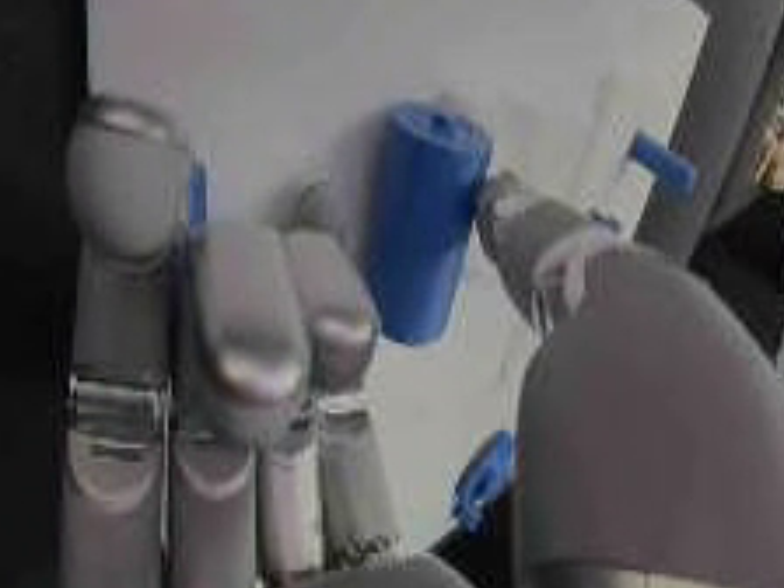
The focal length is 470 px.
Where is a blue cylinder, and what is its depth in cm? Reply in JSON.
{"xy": [432, 166], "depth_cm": 13.8}
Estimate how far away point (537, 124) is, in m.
0.198
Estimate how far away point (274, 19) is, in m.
0.108
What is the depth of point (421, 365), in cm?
23.0
